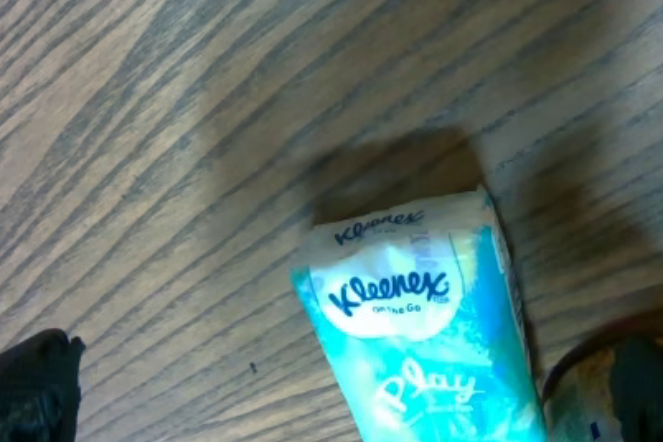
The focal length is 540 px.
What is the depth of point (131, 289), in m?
0.179
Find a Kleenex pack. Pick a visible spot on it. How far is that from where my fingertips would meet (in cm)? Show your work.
Where the fingertips would meet: pixel (357, 360), depth ~ 9.5 cm
Kleenex pack: pixel (401, 276), depth ~ 12.8 cm
Ahead = object depth - fingertip depth = 12.8 - 9.5 = 3.3 cm
Right of the fingertips ~ 1.1 cm
Down from the fingertips ~ -0.8 cm
Straight-line distance = sqrt(ahead**2 + right**2 + down**2) = sqrt(3.3**2 + 1.1**2 + (-0.8)**2) = 3.6 cm
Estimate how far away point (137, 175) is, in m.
0.161
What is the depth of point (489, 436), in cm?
14.3
